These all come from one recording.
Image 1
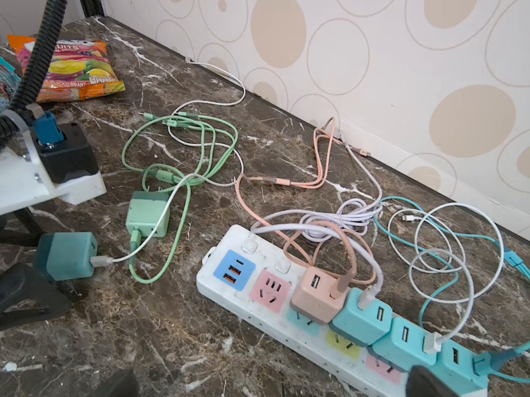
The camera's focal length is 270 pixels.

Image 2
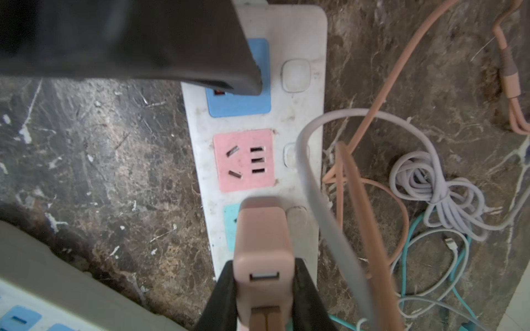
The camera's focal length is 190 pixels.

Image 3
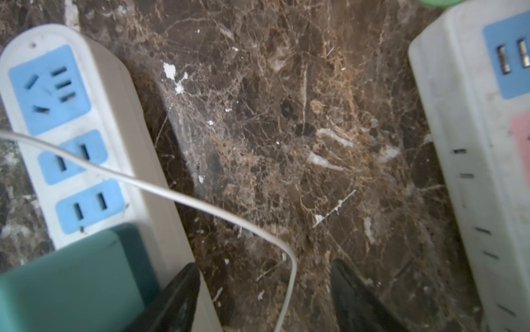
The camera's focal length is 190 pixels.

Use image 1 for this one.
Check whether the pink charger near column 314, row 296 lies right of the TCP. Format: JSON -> {"result": true}
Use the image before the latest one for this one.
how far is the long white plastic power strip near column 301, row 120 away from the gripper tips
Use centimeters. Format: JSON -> {"result_cm": 7.8}
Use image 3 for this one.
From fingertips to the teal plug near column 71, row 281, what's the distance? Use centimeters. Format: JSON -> {"result_cm": 7.2}
